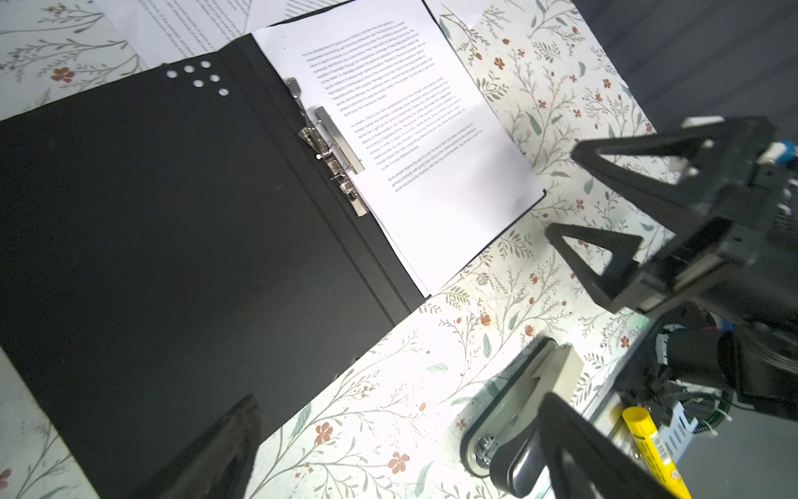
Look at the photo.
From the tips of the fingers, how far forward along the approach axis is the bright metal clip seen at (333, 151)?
23.4 cm
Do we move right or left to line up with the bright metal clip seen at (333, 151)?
left
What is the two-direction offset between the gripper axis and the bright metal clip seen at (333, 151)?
6.3 cm left, 4.4 cm up
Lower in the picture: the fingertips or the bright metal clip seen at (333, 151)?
the fingertips
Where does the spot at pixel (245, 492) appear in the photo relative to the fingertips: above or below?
below
